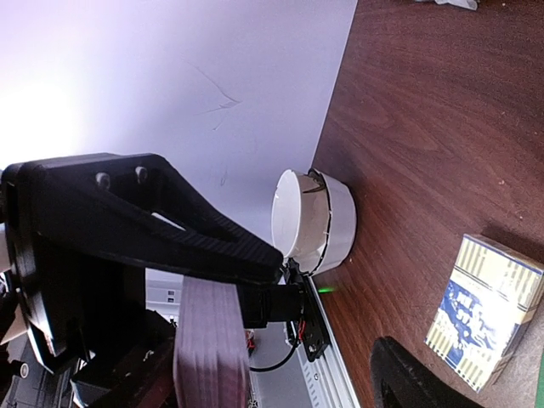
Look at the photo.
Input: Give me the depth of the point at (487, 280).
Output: 5.6 inches
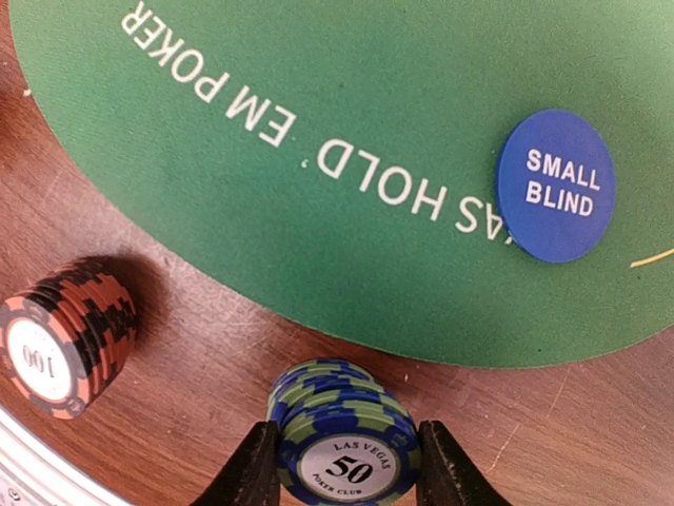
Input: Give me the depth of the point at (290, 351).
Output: 4.3 inches
